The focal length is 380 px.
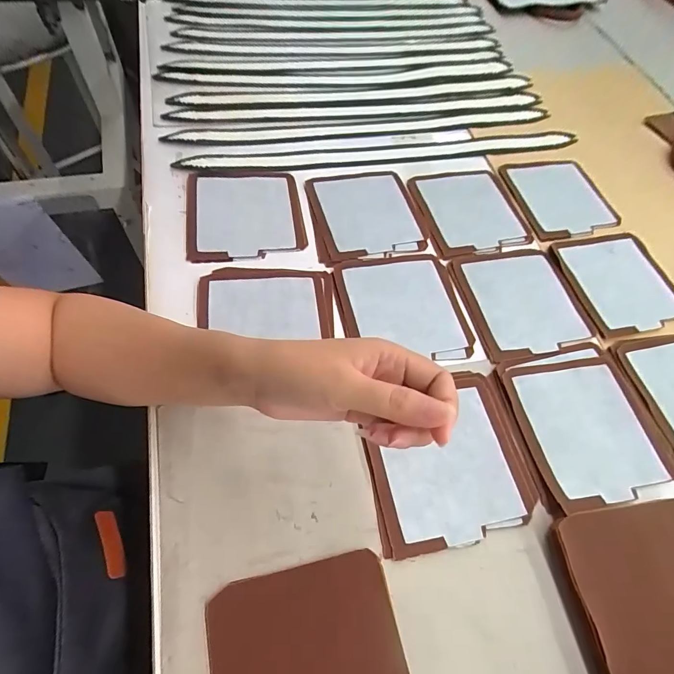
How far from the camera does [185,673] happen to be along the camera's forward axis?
0.773 feet

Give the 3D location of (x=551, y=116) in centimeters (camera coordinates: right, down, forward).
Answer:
(31.2, -32.0, 59.0)

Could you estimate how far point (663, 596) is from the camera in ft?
0.927

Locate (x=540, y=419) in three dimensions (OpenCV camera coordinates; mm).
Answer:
(186, 77, 352)

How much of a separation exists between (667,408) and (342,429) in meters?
0.314

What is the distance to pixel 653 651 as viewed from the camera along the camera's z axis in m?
0.262

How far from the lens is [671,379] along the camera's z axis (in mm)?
386

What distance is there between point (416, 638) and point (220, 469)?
189 millimetres

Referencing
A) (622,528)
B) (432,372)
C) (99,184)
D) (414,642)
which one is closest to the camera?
(432,372)

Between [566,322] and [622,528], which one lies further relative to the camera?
[566,322]

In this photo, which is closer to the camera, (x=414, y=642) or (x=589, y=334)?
(x=414, y=642)

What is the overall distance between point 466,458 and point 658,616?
170 millimetres

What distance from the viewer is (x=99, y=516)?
359 mm

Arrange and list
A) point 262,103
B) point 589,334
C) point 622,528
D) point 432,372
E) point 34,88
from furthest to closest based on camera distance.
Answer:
point 34,88
point 262,103
point 589,334
point 622,528
point 432,372

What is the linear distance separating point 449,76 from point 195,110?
36.8 centimetres

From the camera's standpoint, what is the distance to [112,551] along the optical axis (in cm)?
33.8

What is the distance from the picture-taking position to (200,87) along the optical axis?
0.533 m

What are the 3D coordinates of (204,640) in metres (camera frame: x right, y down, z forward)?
(-0.091, 0.207, 0.246)

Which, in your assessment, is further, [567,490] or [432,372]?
[567,490]

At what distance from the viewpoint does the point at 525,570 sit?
0.952ft

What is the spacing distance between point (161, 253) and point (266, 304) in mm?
120

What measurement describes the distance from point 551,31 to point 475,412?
2.472ft

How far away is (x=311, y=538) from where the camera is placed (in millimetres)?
289
